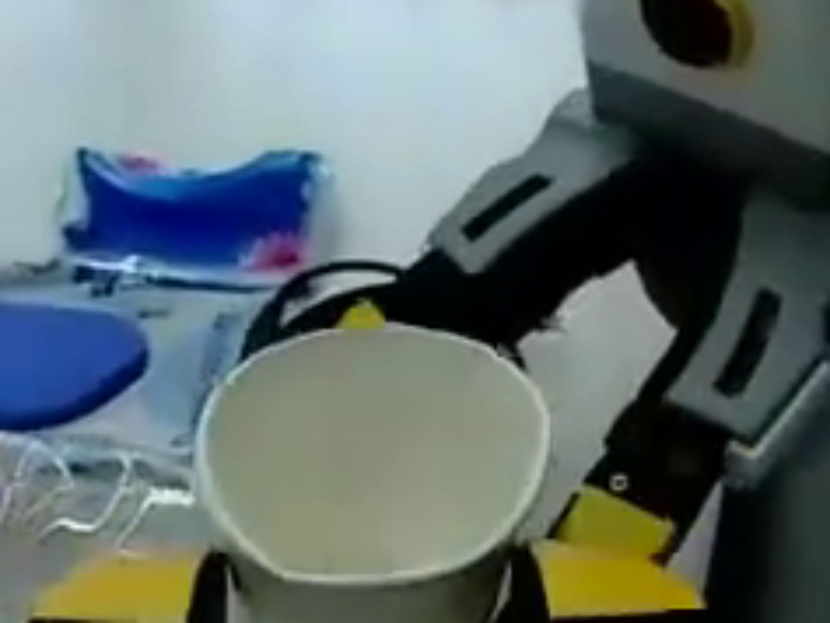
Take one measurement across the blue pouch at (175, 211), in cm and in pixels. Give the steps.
Actual size ≈ 12.5 cm
Edge pixels: (68, 210), (310, 214)
Size in pixels = √((310 − 68)² + (214 − 210)²) = 242 px
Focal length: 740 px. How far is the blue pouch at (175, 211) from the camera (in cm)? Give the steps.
Distance from the camera = focal length × actual size ÷ size in pixels = 740 × 12.5 ÷ 242 = 38.2 cm
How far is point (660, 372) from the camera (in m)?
0.145
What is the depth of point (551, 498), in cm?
24.9
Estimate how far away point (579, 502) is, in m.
0.130
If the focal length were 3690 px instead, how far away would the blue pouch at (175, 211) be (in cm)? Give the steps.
Distance from the camera = focal length × actual size ÷ size in pixels = 3690 × 12.5 ÷ 242 = 190.6 cm
